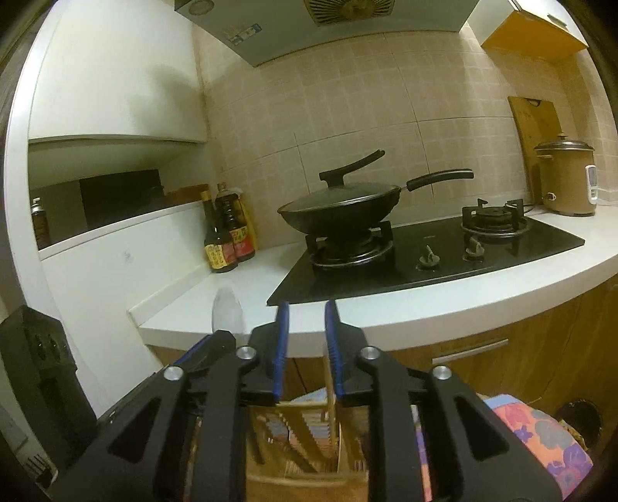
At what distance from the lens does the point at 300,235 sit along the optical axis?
920 millimetres

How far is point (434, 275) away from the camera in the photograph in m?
0.37

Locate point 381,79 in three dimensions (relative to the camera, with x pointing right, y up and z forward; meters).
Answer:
(0.268, 0.626, 0.671)

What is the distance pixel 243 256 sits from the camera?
0.82 meters

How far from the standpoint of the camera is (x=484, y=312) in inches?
10.17

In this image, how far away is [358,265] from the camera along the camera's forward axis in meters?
0.52

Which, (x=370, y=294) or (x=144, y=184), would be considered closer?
(x=370, y=294)

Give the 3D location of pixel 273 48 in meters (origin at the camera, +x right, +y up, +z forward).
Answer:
(-0.131, 0.761, 0.644)

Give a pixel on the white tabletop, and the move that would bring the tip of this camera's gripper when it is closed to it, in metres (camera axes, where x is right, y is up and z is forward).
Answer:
(425, 309), offset (0.164, -0.046, 0.169)

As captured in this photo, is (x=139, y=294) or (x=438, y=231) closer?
(x=139, y=294)

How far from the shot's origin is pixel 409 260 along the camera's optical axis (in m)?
0.46

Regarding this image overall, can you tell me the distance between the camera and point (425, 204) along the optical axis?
30.69 inches

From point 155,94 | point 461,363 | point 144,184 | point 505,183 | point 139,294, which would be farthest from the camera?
point 144,184

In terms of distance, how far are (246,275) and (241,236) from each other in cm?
20.8

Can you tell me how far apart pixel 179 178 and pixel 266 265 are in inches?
25.45

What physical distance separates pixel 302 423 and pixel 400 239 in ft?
1.79

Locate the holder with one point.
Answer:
(309, 433)

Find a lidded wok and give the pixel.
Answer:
(340,212)

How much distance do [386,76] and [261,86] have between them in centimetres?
48.5

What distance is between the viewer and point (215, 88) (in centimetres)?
80.2
